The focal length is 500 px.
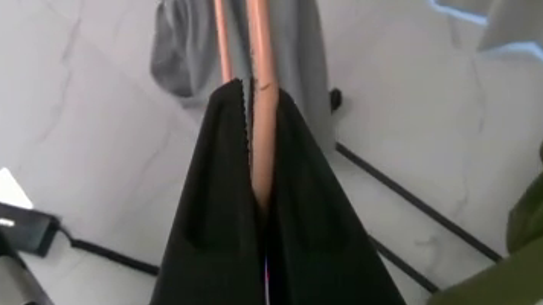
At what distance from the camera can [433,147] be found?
1.290 metres

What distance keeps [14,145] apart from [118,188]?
0.347 metres

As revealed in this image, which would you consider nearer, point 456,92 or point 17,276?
point 17,276

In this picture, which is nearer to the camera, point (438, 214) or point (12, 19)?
point (438, 214)

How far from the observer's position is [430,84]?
4.521 ft

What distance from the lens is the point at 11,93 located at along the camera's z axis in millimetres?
1393

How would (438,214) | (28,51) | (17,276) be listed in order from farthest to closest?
(28,51) → (438,214) → (17,276)

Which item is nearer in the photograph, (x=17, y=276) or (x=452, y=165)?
(x=17, y=276)

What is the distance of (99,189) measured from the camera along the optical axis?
1.250 m

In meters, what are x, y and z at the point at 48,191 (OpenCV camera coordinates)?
(-0.588, 0.103, 1.245)

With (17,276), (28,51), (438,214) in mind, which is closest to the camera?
(17,276)

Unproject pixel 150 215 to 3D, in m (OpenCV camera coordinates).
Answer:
(-0.304, 0.156, 1.218)

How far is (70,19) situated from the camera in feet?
5.038

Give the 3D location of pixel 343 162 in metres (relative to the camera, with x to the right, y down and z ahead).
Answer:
(0.174, 0.021, 1.272)

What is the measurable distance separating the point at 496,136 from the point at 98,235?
1.014 m

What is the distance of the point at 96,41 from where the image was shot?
58.52 inches

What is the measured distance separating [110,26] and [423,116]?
3.199ft

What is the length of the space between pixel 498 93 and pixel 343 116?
40.4 centimetres

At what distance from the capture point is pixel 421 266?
45.43 inches

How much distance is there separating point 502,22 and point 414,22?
0.234 meters

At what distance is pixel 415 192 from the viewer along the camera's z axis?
1.232m

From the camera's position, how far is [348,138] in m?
1.305

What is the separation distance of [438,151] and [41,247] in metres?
0.995
